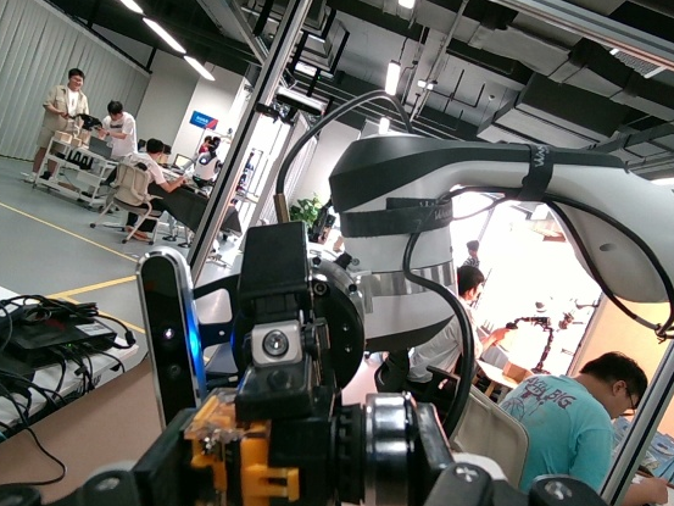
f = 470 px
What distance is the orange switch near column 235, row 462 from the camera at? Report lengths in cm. 12.7
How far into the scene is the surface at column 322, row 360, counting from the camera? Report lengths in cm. 16.6
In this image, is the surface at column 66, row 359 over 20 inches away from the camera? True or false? True.
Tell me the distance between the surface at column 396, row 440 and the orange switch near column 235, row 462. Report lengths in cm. 4.4
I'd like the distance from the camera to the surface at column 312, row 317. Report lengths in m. 0.164
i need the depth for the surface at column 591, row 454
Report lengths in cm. 158.0
